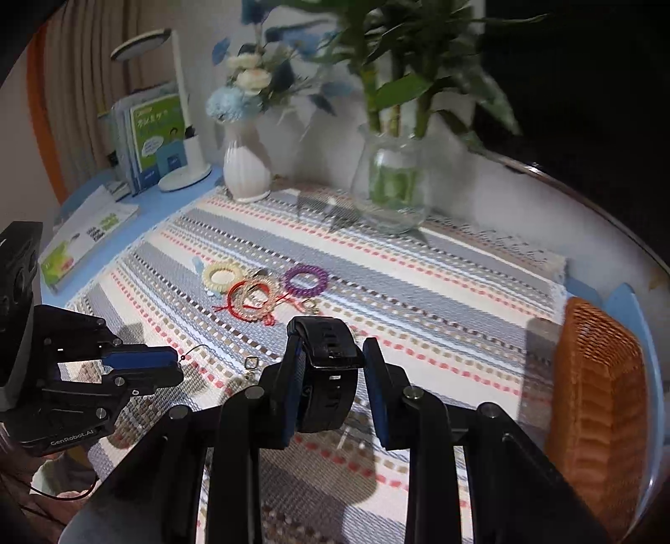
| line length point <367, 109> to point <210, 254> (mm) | 299 |
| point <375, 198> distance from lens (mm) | 362 |
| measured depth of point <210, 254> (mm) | 353 |
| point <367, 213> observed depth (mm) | 384 |
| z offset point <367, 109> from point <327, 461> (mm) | 103 |
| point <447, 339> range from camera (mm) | 253 |
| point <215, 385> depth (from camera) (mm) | 213 |
